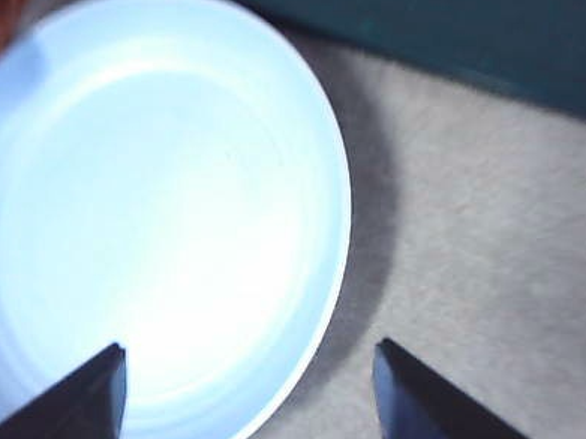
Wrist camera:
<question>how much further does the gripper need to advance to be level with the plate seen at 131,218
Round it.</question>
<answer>17cm</answer>
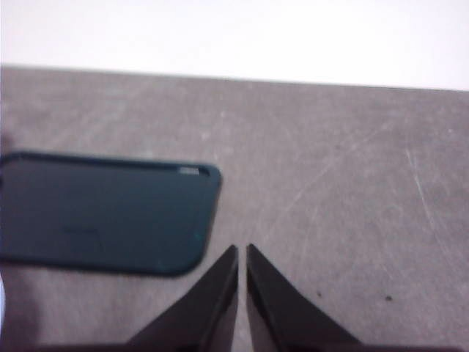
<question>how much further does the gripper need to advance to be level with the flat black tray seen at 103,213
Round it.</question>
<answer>18cm</answer>
